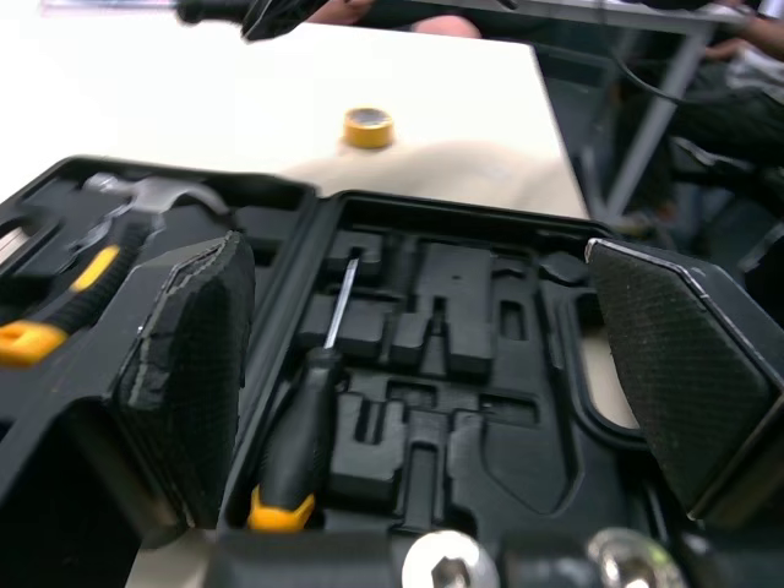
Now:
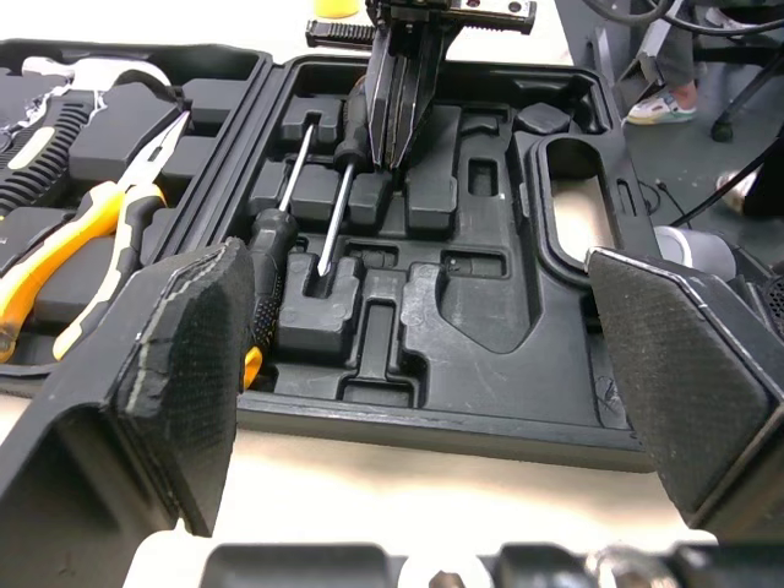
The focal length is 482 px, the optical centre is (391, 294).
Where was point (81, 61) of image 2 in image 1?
[142, 181]
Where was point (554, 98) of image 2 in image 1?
[572, 246]
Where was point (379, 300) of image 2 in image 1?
[421, 443]
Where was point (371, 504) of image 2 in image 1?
out of view
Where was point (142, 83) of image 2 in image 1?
[199, 207]
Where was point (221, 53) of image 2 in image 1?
[272, 182]
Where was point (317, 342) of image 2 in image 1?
[367, 489]
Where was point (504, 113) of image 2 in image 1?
[527, 256]
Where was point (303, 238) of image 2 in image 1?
[347, 372]
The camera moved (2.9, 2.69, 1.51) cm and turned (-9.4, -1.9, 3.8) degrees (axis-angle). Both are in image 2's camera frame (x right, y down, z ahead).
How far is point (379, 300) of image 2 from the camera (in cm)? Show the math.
Match in image 1: (421, 443)
Lens distortion: small
Corrected for the turn = (421, 443) rotated by (9.4, 1.9, -3.8) degrees = (443, 357)
Parallax in x = 443 − 379 = 64 px
Pixels from centre = 443 − 391 = 52 px
Depth = (focal length × move right − pixels from centre × move ahead) / parallax = (482 × 2.9 − 52 × 1.51) / 64 = (1397.8 − 78.52) / 64 = 1319.28 / 64 = 20.6 cm
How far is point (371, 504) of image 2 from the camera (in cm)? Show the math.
Match in image 1: out of view, so can't triangulate
Estimated depth ≈ 16.8 cm
